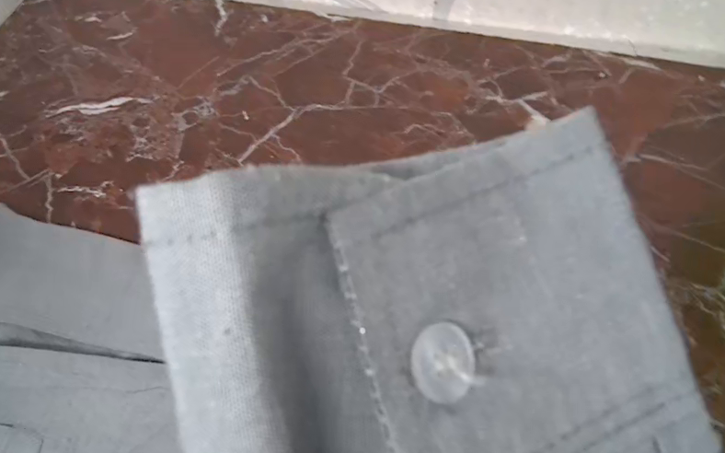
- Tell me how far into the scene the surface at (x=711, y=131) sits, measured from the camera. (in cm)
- roughly 56.0 cm
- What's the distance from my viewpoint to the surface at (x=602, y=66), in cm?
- roughly 61.4 cm
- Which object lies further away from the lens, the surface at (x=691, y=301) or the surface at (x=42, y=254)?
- the surface at (x=42, y=254)
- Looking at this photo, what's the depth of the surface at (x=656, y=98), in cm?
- roughly 58.6 cm
